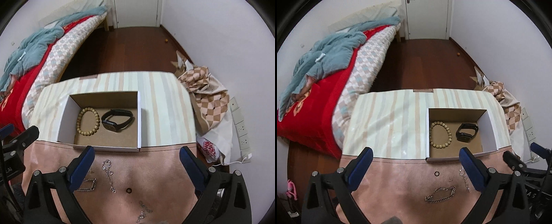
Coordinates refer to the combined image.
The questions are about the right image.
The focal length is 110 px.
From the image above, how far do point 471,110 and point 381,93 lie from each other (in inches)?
12.18

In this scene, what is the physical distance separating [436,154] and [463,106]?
18.5 cm

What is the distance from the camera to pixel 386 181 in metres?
0.226

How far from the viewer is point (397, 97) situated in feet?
1.184

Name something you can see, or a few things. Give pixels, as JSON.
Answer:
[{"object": "curb chain", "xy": [440, 194]}]

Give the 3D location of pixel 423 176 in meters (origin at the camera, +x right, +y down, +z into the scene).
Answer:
(0.021, 0.147, 0.233)

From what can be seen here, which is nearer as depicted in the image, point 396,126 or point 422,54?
point 396,126

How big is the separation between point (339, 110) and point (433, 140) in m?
0.332

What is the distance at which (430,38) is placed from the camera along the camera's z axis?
5.689ft

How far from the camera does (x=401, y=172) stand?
239 mm

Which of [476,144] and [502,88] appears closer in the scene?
[476,144]

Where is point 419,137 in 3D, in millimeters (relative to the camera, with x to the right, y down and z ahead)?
(10, 54, 286)

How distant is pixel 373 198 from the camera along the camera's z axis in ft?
0.653

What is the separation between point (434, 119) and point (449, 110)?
0.053m

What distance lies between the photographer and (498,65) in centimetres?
69.9

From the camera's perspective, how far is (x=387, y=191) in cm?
21.3

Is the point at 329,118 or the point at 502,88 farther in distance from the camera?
the point at 502,88

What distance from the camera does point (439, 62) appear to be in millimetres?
1225
